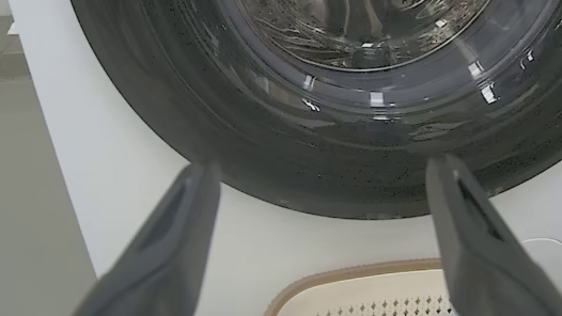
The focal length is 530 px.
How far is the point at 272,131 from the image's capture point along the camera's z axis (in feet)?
1.483

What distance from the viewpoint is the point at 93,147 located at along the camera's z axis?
18.68 inches

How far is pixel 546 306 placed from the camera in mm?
72

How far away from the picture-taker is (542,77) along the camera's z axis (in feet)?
1.393

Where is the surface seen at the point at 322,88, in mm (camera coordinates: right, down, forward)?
(38, -63, 478)

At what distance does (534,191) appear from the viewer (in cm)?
54.1

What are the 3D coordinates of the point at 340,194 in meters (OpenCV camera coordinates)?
(0.053, 0.033, 0.478)

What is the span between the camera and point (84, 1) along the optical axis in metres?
0.377

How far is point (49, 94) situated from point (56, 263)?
0.398 metres

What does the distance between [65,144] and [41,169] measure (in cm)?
52.8

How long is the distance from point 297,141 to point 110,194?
18.1cm

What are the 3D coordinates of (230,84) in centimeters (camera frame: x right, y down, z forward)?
(-4.1, -6.0, 43.5)

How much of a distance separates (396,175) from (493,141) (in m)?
0.090

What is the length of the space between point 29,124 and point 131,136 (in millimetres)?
699

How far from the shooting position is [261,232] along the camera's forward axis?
1.787 ft

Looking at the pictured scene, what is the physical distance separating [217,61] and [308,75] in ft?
0.294

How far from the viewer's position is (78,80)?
0.436m

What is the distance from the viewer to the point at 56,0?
398 mm
